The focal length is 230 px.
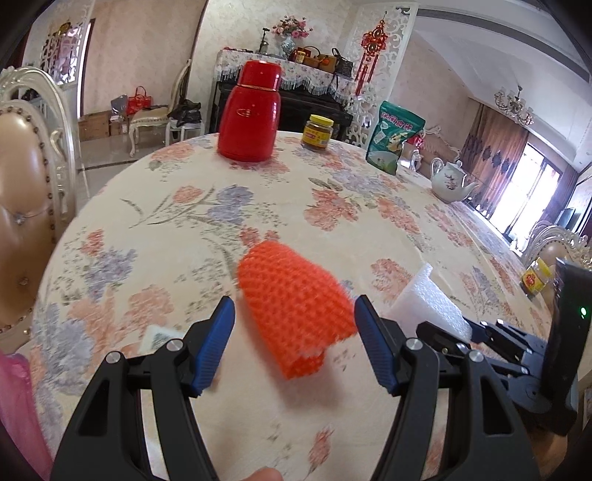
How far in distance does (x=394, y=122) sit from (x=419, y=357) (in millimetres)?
800

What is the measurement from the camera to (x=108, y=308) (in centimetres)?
16.1

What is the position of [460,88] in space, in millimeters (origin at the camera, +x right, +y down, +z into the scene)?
(3556, -3328, 3023)

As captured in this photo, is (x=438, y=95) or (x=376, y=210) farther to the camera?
(x=438, y=95)

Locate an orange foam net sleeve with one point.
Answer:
[296,307]

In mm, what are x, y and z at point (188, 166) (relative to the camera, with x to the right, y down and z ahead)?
(-215, -156, 407)

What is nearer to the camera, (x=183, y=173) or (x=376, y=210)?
(x=183, y=173)

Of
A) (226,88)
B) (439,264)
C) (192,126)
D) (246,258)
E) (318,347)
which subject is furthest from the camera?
(192,126)

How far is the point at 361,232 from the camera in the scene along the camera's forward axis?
378 mm

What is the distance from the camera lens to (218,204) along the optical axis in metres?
0.334

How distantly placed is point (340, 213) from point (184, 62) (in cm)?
368.6

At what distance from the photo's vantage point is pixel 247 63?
369 millimetres

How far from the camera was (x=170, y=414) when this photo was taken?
4.6 centimetres

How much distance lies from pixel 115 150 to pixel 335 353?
3234 mm

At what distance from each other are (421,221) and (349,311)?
0.452 metres

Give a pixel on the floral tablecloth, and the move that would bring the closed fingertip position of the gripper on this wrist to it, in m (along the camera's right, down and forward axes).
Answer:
[207, 259], offset (-0.099, -0.017, 0.117)

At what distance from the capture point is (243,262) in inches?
7.82

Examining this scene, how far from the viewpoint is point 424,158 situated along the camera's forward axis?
3.422 meters

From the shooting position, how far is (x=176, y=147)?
1.541 ft
